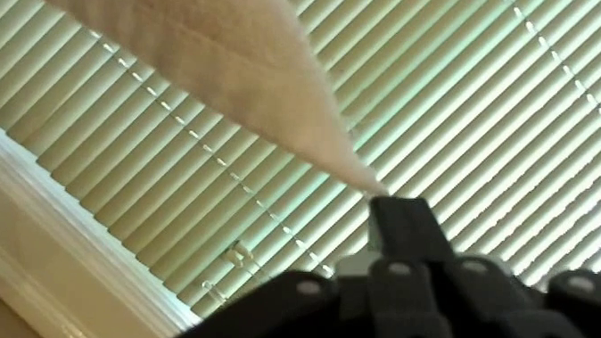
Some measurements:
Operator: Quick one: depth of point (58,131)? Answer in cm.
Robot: 62.0 cm
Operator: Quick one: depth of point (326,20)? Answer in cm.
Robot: 63.1 cm
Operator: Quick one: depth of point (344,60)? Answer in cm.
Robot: 63.9 cm
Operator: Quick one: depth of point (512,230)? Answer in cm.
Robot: 68.6 cm
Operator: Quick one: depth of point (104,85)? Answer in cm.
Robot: 61.8 cm
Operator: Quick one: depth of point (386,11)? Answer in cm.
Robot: 63.7 cm
